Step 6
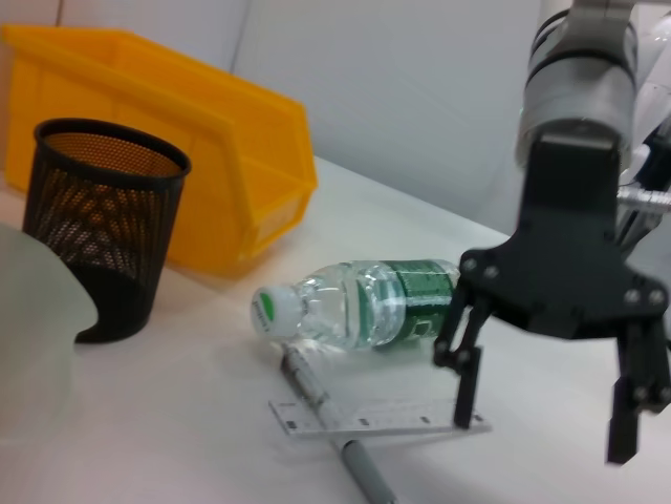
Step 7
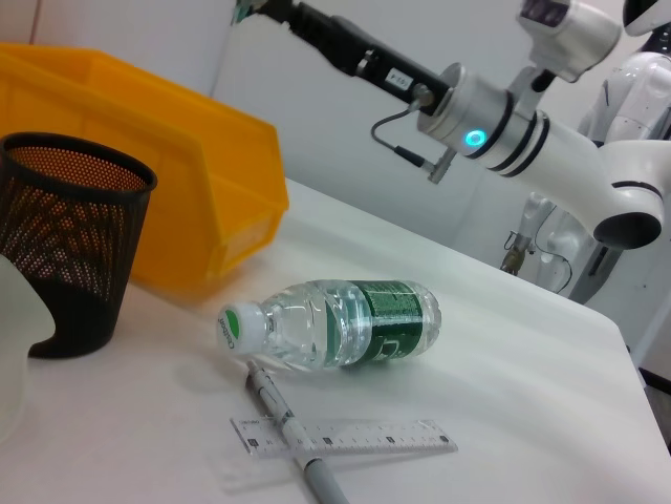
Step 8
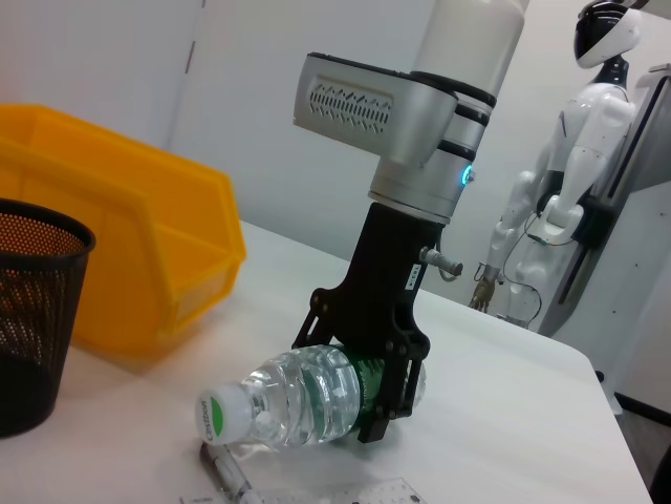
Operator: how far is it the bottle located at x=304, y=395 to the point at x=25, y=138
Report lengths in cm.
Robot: Estimated: 35.3 cm.
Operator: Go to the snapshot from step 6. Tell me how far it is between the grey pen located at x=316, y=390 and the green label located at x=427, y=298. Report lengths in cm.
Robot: It's about 11.9 cm.
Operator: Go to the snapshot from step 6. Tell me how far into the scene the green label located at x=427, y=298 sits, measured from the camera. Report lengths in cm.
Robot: 45.2 cm from the camera.
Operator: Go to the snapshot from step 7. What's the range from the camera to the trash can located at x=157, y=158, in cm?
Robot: Close to 43.5 cm.
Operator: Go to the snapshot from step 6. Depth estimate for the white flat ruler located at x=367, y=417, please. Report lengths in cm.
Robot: Roughly 36.7 cm.
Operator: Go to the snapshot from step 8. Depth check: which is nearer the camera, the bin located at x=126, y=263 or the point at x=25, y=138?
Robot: The bin located at x=126, y=263 is nearer the lens.
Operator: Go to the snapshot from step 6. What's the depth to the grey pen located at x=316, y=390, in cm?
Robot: It's roughly 37.6 cm from the lens.
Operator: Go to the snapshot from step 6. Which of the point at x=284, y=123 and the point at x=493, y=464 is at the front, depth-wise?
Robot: The point at x=493, y=464 is closer.
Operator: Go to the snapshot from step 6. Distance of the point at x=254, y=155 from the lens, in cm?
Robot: Close to 56.1 cm.
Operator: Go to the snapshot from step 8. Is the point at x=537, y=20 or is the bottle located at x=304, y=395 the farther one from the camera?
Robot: The point at x=537, y=20 is more distant.
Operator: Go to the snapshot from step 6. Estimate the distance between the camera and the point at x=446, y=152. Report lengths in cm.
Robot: Roughly 89.4 cm from the viewpoint.
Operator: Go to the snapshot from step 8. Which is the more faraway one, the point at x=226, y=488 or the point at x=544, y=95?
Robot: That's the point at x=544, y=95.
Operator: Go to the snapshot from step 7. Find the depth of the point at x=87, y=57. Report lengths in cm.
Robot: About 56.3 cm.
